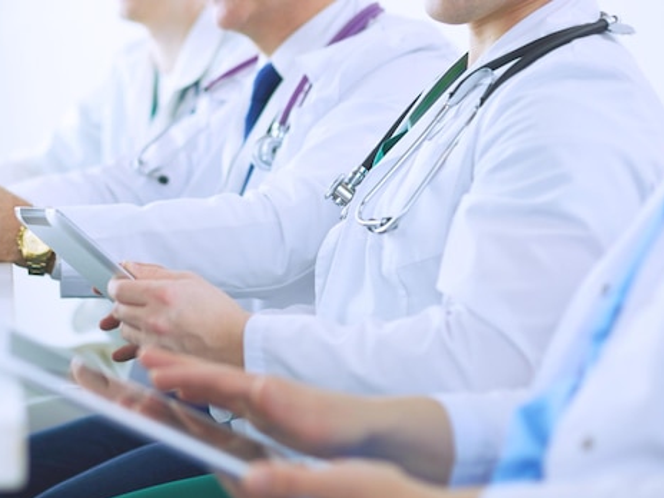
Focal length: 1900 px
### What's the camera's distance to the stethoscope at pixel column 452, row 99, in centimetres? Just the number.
167.4

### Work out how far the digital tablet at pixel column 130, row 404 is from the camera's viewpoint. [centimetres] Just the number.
124.4

